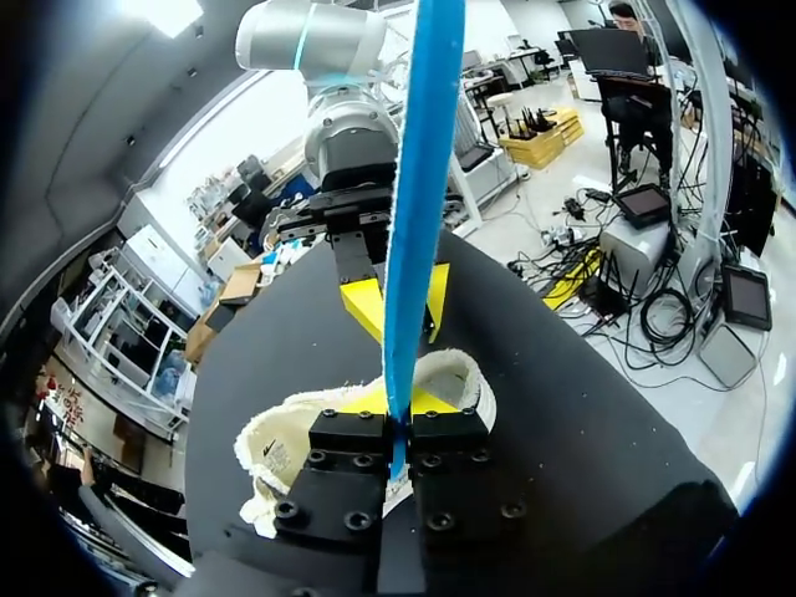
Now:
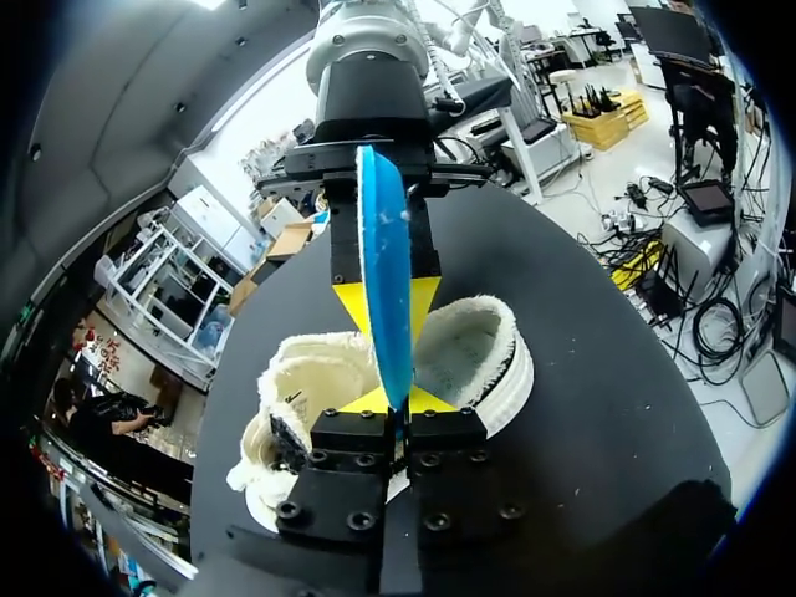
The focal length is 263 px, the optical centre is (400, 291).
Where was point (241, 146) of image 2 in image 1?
[188, 183]
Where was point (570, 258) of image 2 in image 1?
[508, 287]
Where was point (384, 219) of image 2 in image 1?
moved
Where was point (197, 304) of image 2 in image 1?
[151, 350]
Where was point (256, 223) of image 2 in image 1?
[203, 264]
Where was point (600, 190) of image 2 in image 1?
[538, 208]
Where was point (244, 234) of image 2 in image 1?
[192, 276]
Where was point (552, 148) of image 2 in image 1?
[490, 173]
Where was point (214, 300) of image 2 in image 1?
[168, 346]
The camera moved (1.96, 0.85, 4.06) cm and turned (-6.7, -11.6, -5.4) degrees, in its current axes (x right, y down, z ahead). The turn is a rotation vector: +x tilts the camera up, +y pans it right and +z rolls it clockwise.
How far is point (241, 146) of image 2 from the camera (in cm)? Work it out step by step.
Match in image 1: (188, 183)
Lens distortion: too large to triangulate
Estimated depth ≈ 362.4 cm
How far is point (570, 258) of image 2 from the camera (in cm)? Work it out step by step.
Match in image 1: (508, 287)
Lens distortion: too large to triangulate
Estimated depth ≈ 18.4 cm
